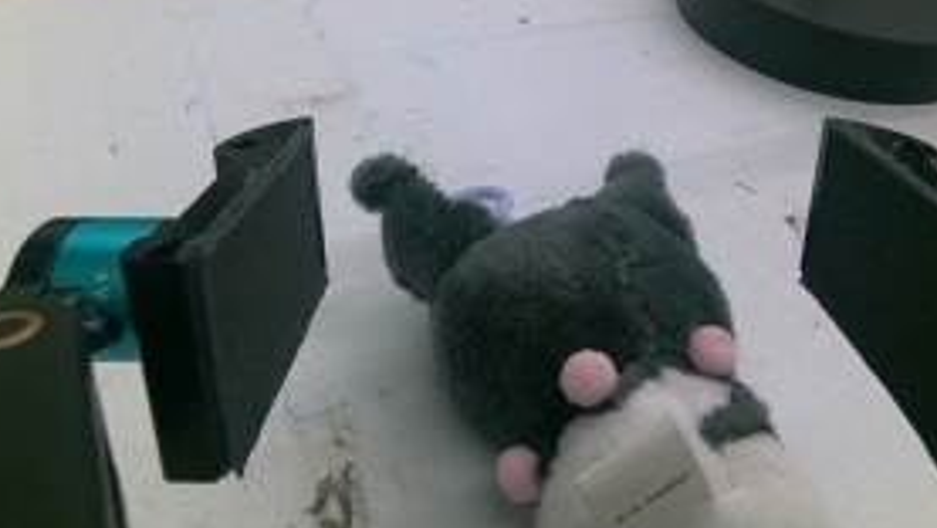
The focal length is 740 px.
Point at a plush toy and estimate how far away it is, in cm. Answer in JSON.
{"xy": [583, 330], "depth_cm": 14.2}
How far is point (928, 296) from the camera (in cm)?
8.3
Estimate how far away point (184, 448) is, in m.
0.07
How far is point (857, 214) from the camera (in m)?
0.10
